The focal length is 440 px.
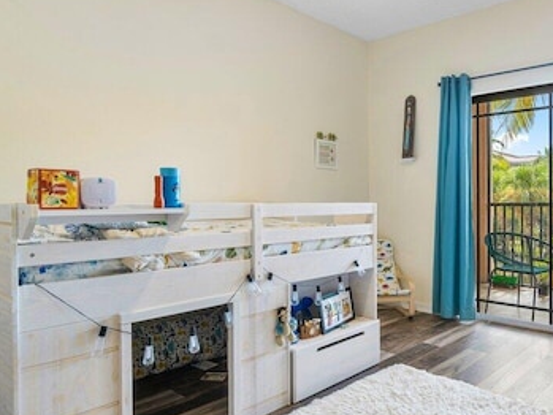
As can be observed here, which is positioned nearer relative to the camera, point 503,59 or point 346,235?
point 346,235

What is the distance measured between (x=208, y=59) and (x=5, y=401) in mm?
2326

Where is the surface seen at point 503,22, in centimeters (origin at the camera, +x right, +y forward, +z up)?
(182, 334, 147)

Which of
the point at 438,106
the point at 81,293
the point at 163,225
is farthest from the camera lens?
the point at 438,106

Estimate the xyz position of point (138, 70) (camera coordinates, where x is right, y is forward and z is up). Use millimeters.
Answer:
(-803, 2839, 824)

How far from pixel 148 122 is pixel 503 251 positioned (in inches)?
120

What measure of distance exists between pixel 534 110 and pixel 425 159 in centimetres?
96

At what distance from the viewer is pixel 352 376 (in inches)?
96.3

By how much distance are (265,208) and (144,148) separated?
113 cm

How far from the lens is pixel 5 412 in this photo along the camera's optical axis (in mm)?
1561

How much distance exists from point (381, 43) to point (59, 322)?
12.3 ft

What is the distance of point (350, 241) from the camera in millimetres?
2525

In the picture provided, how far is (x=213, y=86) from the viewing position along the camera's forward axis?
10.4 ft

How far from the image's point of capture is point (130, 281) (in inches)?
67.6

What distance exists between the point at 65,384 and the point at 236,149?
2059mm

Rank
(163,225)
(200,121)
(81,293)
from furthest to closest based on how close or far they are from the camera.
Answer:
(200,121), (163,225), (81,293)

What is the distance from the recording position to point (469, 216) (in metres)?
3.44

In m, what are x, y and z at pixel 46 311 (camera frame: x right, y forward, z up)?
(-0.72, 1.54, -0.33)

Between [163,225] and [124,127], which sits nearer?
[163,225]

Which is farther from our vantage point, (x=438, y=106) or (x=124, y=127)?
(x=438, y=106)

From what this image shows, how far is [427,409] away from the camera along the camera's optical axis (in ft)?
6.45

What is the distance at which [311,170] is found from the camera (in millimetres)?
3810

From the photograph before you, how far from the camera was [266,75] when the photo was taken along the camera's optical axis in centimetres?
350
